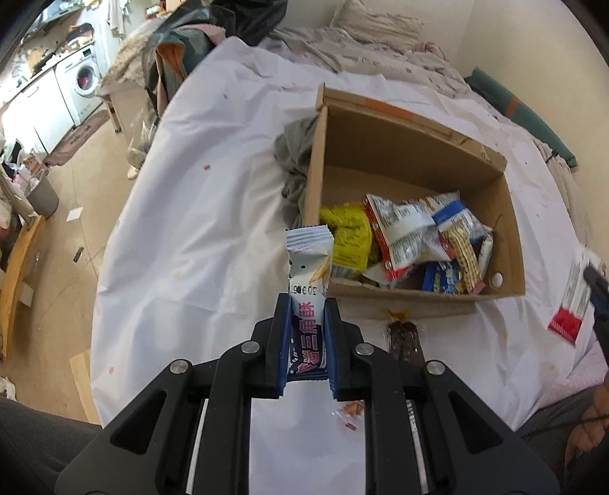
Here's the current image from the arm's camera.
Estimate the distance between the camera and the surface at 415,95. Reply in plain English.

0.622 m from the camera.

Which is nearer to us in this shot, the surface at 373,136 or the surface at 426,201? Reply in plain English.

Going with the surface at 373,136.

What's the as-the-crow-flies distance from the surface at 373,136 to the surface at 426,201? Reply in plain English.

Around 0.116 m, point to point.

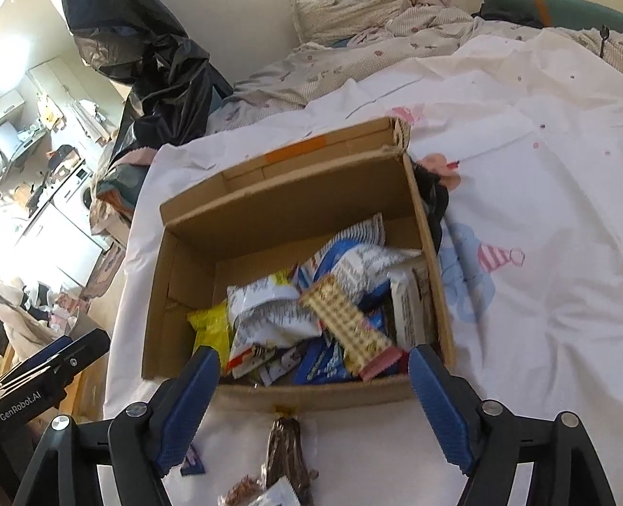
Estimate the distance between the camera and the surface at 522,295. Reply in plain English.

0.222 m from the camera.

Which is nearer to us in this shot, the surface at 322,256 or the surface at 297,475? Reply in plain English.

Going with the surface at 297,475.

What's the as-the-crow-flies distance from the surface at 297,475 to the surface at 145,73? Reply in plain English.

Around 1.218 m, point to point.

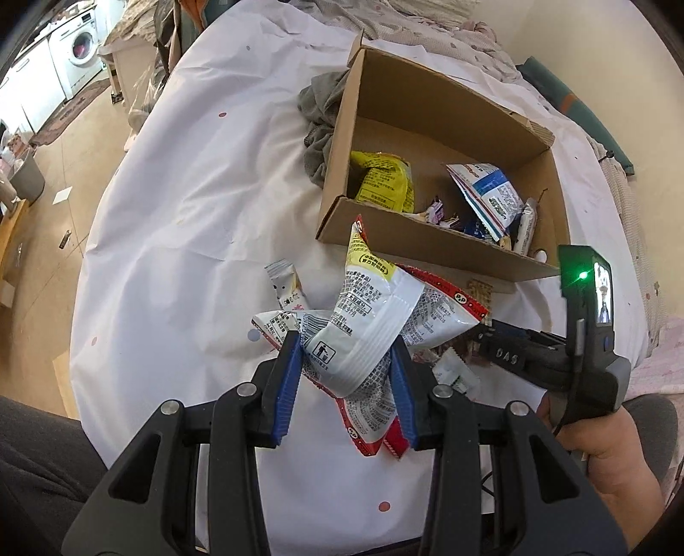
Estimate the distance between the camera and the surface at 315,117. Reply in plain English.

0.294 m from the camera.

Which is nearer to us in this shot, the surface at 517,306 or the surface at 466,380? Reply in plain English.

Going with the surface at 466,380.

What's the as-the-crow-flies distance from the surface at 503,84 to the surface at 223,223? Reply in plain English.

Around 1.029 m, point to point.

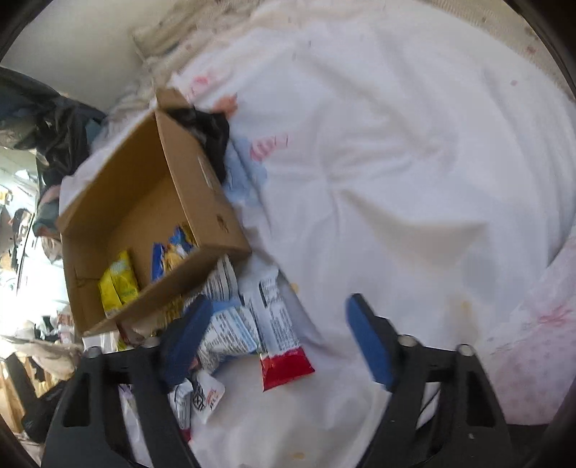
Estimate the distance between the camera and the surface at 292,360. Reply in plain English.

0.156 m from the camera.

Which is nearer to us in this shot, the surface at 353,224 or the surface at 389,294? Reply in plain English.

Going with the surface at 389,294.

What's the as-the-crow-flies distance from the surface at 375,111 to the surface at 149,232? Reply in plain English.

Around 0.335 m, point to point.

